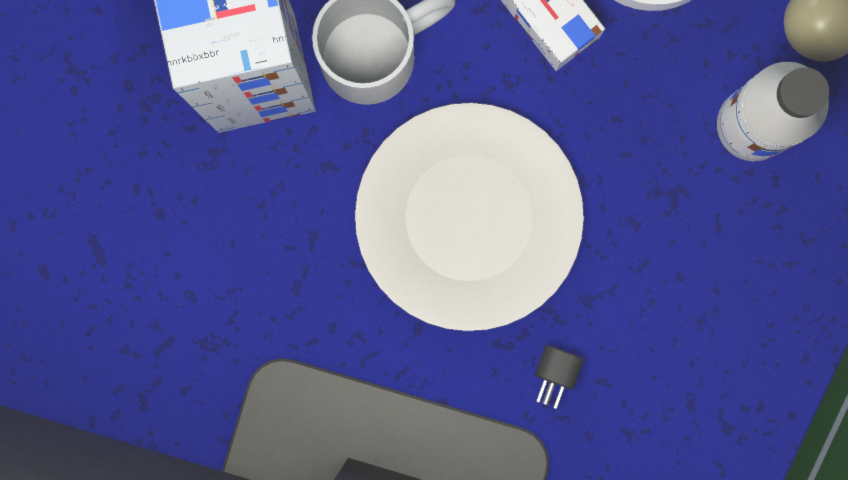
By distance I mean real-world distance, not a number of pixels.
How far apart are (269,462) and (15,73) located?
0.332 meters

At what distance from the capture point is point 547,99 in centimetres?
122.5

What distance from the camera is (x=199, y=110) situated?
110.6 cm

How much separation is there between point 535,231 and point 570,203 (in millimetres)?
32

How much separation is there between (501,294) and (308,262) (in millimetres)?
139

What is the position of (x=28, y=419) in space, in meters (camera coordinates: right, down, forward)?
(-0.254, 0.115, 1.099)

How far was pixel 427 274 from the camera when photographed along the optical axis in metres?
1.211

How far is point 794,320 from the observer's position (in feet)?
3.988

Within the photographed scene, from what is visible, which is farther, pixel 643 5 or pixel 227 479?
pixel 643 5

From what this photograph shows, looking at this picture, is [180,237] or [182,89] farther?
[180,237]

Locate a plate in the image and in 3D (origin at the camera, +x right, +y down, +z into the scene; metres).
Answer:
[469, 216], at (0.032, -0.017, 1.216)

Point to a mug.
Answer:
[371,45]

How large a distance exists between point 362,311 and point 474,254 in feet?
0.293

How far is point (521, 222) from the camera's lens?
121.6 cm

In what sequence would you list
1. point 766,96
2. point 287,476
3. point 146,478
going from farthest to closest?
1. point 287,476
2. point 766,96
3. point 146,478

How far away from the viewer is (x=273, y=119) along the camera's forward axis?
1218 mm

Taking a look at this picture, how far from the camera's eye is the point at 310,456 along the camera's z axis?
47.27 inches

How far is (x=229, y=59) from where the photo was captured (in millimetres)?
1004

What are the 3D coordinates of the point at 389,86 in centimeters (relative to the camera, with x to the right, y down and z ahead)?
(-2.4, -10.5, 116.9)
